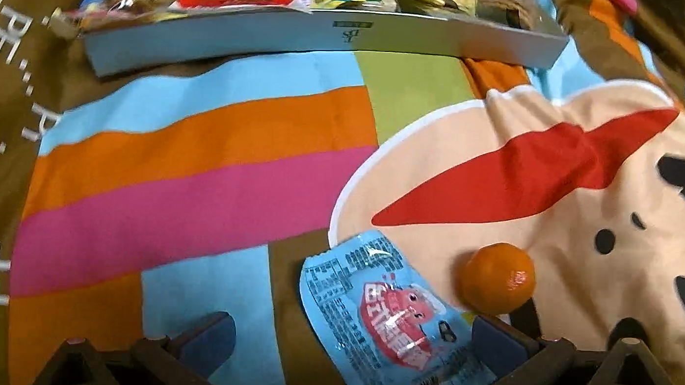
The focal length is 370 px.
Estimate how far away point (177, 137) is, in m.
0.166
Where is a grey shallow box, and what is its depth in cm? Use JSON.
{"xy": [247, 28], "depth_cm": 18.3}
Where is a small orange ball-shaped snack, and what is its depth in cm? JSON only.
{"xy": [497, 278], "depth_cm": 16.3}
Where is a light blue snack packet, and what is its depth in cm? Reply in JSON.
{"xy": [397, 345], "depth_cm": 14.8}
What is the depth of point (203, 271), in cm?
14.8
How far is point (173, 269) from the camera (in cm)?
14.4
